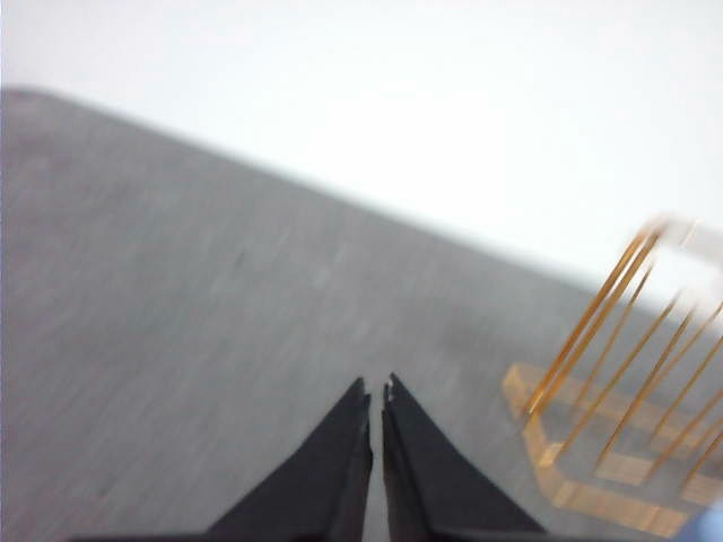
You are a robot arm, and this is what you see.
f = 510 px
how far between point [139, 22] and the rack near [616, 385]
approximately 69.8 cm
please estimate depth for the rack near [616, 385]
approximately 52.6 cm
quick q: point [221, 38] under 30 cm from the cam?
no
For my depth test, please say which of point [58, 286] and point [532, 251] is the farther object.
point [532, 251]
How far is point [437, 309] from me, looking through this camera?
approximately 53.8 cm
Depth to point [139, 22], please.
approximately 64.3 cm
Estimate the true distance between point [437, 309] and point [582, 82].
approximately 36.8 cm
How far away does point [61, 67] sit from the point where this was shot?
approximately 66.5 cm
